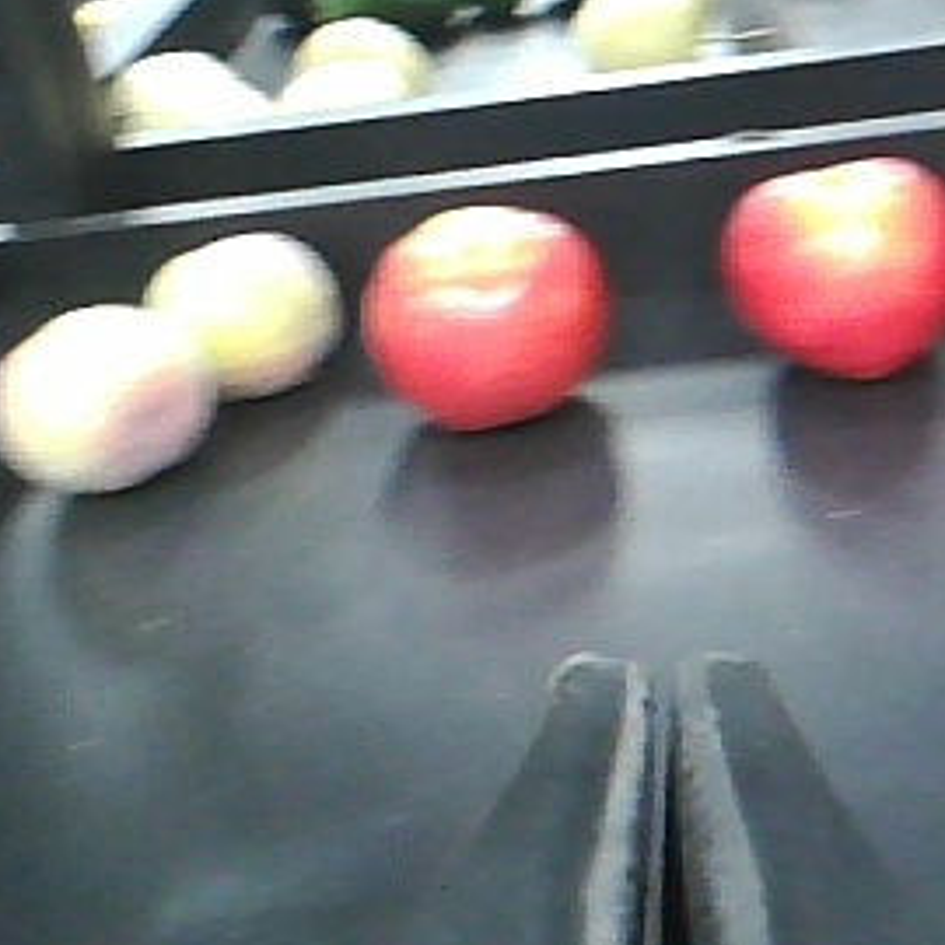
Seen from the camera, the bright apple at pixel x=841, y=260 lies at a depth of 70.9 centimeters.
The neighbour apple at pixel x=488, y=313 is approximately 10.6 centimeters in width.
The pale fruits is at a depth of 71.3 centimeters.
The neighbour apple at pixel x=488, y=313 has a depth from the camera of 70.8 centimeters.
